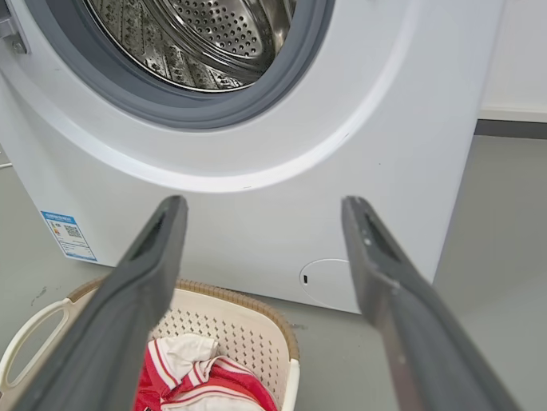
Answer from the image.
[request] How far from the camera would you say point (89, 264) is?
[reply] 0.743m.
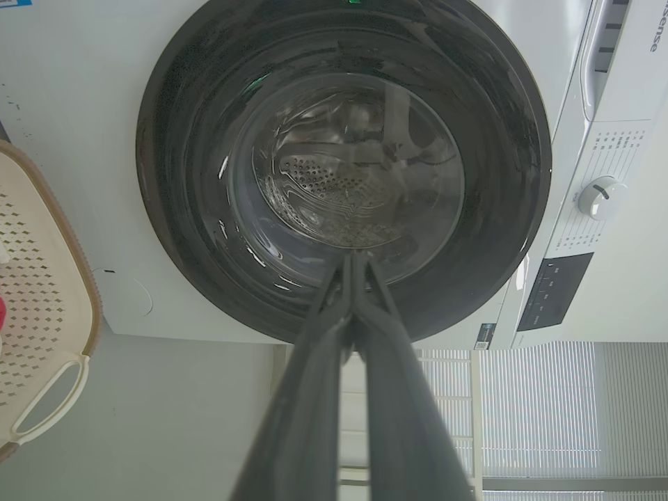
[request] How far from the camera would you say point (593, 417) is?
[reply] 1.682m.
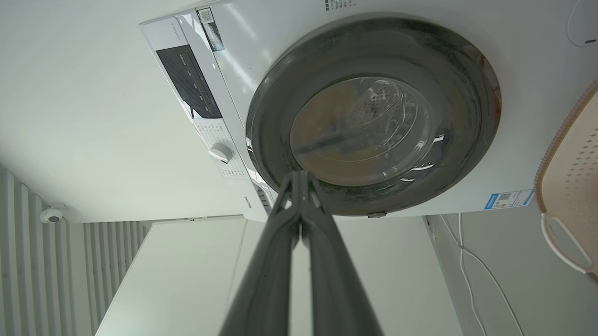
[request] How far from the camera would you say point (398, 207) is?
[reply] 0.624m.
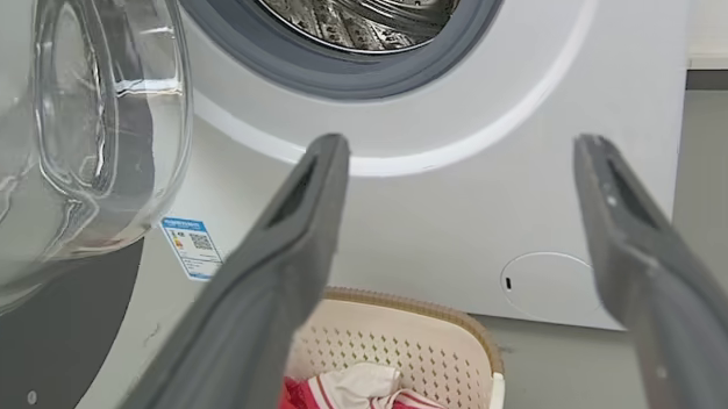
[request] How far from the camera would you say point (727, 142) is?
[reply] 0.871m.
